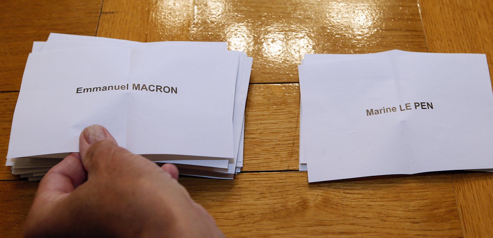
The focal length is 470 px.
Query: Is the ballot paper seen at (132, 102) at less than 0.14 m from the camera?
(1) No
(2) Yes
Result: 1
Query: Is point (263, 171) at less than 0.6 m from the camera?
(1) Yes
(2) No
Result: 1
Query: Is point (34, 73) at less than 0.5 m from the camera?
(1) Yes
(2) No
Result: 1
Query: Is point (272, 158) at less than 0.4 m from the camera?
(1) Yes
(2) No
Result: 1
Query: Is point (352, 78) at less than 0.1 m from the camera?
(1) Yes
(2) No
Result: 2
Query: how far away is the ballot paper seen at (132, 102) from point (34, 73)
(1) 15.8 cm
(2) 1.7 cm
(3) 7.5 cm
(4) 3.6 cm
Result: 3
